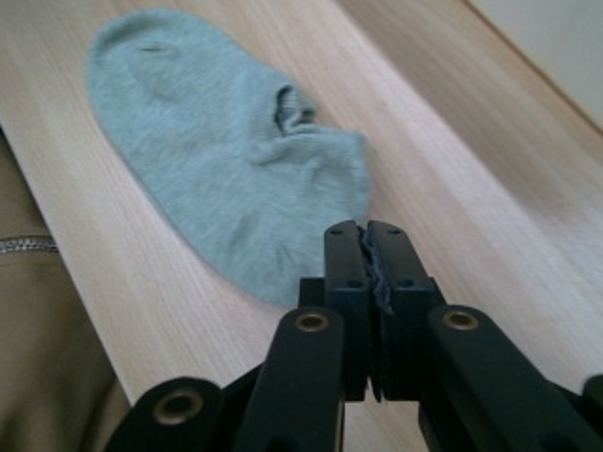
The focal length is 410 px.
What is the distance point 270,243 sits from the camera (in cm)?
17.1

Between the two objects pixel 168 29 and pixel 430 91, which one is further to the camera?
pixel 168 29

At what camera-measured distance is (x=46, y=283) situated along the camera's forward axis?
208mm

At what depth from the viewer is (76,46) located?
0.735ft

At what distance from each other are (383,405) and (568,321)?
0.246ft

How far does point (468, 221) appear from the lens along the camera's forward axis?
16.0cm

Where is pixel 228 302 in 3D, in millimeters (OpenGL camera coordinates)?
(-30, -32, -174)

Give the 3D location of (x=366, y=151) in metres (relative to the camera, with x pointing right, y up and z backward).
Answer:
(0.028, 0.032, -0.175)

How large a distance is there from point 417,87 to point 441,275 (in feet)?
0.272

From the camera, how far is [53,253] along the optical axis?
208 mm

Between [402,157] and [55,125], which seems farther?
[55,125]

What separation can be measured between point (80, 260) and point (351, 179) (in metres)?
0.129

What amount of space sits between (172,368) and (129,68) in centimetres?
14.0

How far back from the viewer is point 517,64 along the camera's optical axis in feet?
0.555

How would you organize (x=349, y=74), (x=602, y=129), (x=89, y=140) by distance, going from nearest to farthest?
(x=602, y=129)
(x=349, y=74)
(x=89, y=140)

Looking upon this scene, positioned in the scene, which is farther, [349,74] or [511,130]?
[349,74]

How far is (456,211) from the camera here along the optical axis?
0.162 meters

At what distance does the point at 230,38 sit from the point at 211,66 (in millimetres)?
22

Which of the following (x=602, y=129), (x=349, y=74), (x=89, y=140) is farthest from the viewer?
(x=89, y=140)

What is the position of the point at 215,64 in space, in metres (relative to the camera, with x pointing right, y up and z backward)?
(-0.039, 0.075, -0.192)

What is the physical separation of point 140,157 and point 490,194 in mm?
155

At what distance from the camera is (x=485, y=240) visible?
0.157 m

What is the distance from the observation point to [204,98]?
0.623 feet
